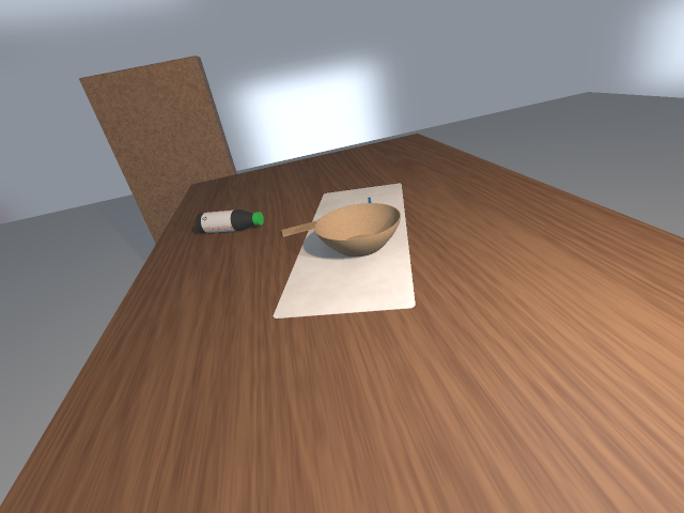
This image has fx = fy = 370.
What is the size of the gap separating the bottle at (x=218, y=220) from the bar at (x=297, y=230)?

About 6.1 cm.

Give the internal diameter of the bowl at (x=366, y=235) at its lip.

About 15.8 cm.

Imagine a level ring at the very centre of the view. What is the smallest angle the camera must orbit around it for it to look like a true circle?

About 62 degrees.

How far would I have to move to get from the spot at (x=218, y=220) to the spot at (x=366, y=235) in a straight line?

About 36.7 cm.

